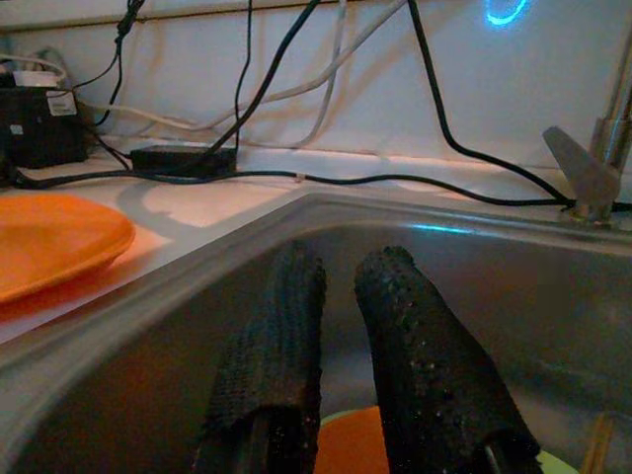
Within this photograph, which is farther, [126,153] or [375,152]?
[126,153]

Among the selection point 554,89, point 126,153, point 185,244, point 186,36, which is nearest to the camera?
point 185,244

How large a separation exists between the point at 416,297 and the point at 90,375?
0.17 meters

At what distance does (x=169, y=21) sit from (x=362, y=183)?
341 mm

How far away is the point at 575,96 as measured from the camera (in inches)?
14.37

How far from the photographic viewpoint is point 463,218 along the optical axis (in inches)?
14.34

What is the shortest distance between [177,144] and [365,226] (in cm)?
33.9

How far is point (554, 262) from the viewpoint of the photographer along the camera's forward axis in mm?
329

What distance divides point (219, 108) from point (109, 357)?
41.2 centimetres

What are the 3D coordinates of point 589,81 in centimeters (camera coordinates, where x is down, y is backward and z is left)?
(-13.9, -35.7, -24.9)

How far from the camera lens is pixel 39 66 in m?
0.64

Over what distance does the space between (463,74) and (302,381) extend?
410 millimetres

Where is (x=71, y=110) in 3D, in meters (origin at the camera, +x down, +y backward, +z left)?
(-0.187, -0.594, 0.369)

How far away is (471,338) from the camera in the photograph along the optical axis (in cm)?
6.9

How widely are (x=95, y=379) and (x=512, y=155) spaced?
404 millimetres

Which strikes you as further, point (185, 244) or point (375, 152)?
point (375, 152)

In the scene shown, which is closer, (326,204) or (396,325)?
(396,325)

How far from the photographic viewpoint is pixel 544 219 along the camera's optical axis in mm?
362

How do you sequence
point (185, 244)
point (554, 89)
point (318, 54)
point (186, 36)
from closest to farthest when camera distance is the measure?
point (185, 244), point (554, 89), point (318, 54), point (186, 36)

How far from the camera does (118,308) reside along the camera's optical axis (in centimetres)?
21.5

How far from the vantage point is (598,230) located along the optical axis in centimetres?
32.9

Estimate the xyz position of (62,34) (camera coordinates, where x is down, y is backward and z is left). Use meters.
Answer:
(-0.317, -0.624, 0.401)

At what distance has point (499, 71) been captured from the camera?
0.38 meters
